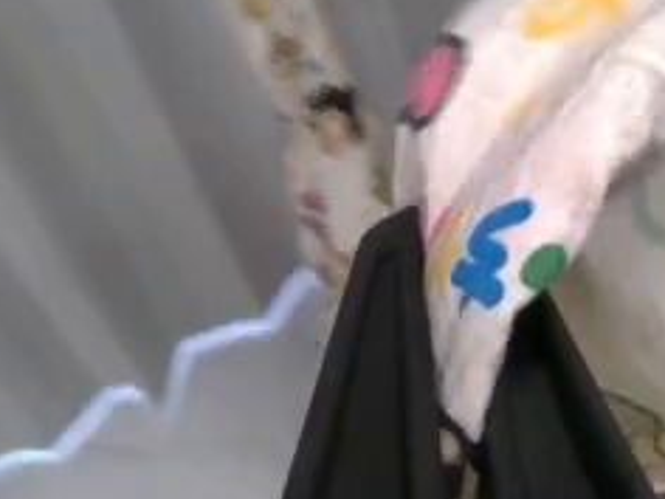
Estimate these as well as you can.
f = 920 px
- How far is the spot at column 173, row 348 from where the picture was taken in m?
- 1.58 meters.
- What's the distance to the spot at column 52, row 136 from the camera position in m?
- 1.30 meters.
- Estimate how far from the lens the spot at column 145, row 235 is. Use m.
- 1.46 meters.
